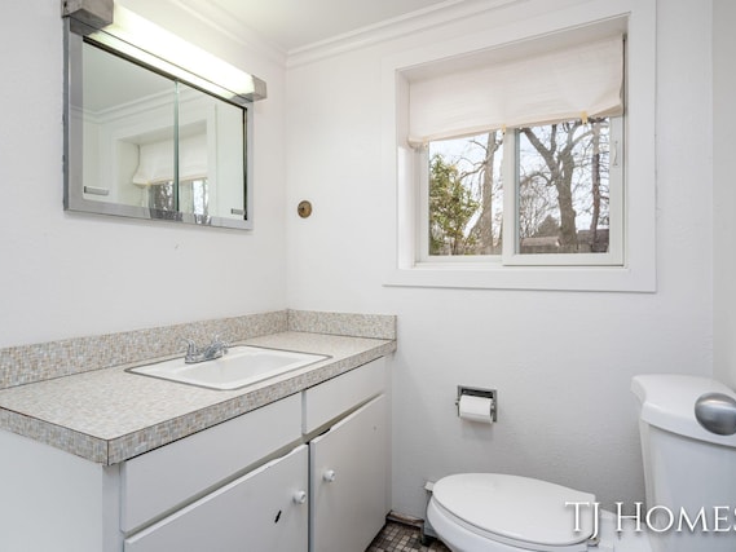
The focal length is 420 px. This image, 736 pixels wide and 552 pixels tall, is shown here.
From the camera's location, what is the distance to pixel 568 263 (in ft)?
5.59

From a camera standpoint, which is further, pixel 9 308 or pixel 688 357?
pixel 688 357

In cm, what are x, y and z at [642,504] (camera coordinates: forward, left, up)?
(148, -95, -79)

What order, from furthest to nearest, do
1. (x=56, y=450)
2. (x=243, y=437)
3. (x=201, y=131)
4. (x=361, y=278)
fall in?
(x=361, y=278), (x=201, y=131), (x=243, y=437), (x=56, y=450)

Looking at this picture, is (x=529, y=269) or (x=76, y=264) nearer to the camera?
(x=76, y=264)

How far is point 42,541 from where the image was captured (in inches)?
34.4

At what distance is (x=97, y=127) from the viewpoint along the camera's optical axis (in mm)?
1264

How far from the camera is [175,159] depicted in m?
1.50

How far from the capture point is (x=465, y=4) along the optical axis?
1687 mm

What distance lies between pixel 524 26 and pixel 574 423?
1.48 meters

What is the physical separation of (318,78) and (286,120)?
0.84ft

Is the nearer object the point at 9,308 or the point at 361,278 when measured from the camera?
the point at 9,308

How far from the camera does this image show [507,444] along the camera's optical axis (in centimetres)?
165

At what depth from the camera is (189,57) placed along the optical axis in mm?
1500

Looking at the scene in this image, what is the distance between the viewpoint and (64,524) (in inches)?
32.5

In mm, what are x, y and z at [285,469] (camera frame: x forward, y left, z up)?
(1157, 228, -532)

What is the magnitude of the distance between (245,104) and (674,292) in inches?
69.9

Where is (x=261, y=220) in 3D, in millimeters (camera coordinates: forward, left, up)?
(1955, 493, 258)

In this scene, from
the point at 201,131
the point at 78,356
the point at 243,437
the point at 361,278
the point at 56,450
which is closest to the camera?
the point at 56,450

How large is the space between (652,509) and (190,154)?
5.82 ft

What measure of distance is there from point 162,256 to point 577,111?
163 cm

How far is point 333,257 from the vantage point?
2.00m

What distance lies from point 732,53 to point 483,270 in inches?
37.6
